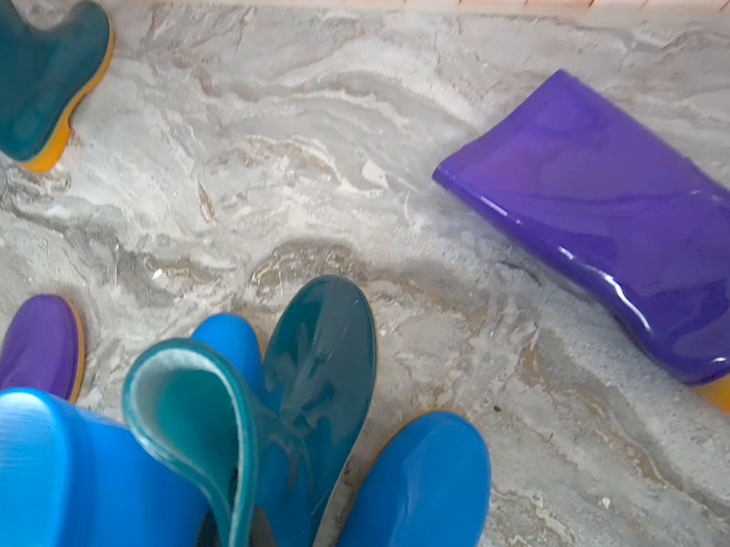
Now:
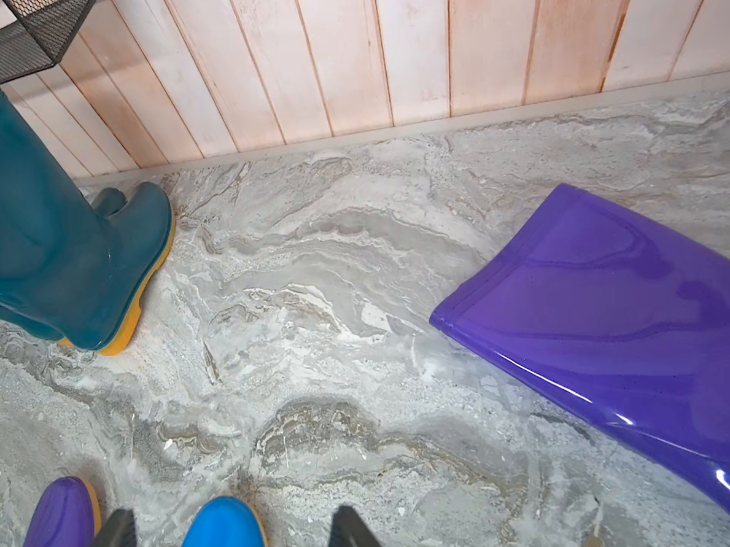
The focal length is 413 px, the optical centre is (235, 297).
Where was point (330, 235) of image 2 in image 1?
[337, 94]
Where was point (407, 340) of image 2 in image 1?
[401, 196]
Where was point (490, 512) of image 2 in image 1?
[455, 333]
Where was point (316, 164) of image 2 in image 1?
[328, 21]
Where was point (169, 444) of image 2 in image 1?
[158, 274]
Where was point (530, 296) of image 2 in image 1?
[520, 160]
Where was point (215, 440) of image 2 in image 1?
[208, 272]
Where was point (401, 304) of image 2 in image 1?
[400, 165]
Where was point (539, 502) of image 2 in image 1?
[494, 326]
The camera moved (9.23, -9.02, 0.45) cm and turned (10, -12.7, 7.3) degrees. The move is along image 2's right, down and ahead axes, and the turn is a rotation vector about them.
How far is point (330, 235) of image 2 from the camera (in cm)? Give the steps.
Match in image 1: (337, 94)
Lens distortion: small, but non-square pixels can throw off triangulation
Depth ≈ 47.1 cm
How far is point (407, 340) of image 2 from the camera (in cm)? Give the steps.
Match in image 1: (401, 196)
Lens distortion: small, but non-square pixels can throw off triangulation
Depth ≈ 38.6 cm
